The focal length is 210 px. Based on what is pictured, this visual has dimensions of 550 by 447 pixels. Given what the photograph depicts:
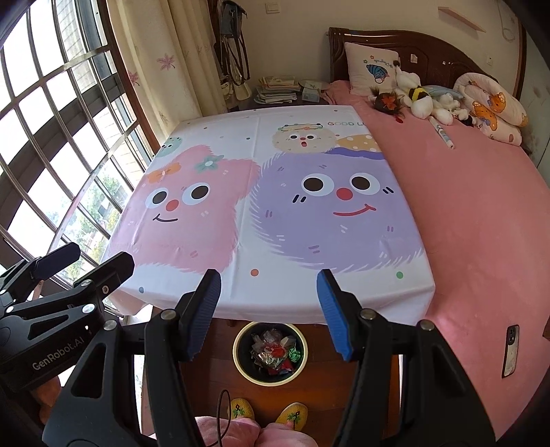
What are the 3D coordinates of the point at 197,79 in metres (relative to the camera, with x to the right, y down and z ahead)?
(-0.307, -0.570, 0.714)

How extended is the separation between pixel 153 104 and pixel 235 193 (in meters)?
0.53

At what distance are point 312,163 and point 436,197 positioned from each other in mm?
451

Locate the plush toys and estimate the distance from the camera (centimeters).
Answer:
(422,99), 81.1 centimeters

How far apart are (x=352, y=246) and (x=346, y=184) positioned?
0.15 m

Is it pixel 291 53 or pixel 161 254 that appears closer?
pixel 161 254

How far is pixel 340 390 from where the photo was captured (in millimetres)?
618

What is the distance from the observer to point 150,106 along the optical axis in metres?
0.60

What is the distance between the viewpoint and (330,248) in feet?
1.09

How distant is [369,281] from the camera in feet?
0.94

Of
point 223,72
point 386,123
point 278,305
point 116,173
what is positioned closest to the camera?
point 278,305

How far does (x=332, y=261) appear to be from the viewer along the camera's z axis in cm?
31.9

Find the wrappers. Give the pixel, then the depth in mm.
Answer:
(275, 350), 662 mm

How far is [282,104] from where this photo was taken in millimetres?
1145

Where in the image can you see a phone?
[510,350]

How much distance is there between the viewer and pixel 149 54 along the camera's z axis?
18.63 inches

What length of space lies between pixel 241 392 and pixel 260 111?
112.0cm

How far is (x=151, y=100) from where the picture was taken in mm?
592

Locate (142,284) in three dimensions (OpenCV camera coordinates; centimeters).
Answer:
(-23.9, 12.8, 32.9)

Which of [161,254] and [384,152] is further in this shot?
[384,152]

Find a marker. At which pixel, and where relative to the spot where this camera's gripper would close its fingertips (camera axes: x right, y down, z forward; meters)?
(443, 132), offset (0.877, -0.461, 0.616)
